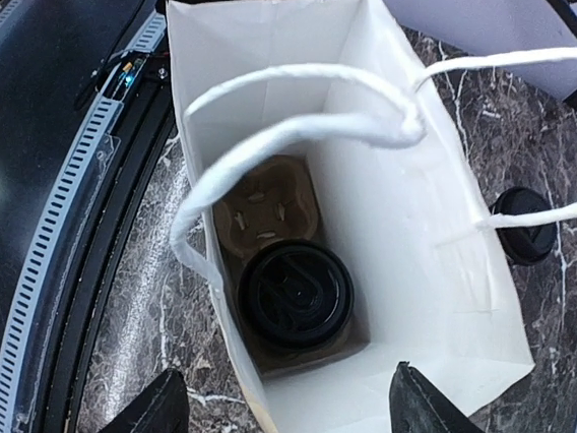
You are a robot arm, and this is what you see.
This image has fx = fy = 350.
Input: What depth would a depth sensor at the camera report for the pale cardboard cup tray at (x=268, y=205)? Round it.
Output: Approximately 38 centimeters.
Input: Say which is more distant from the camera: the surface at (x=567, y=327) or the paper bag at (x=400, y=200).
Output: The surface at (x=567, y=327) is the farther one.
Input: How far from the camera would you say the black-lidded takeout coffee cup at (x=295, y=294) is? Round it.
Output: About 26 centimeters from the camera.
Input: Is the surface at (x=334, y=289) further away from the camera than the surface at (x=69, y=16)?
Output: no
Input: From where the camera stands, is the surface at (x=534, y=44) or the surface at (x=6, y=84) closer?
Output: The surface at (x=6, y=84) sits closer.
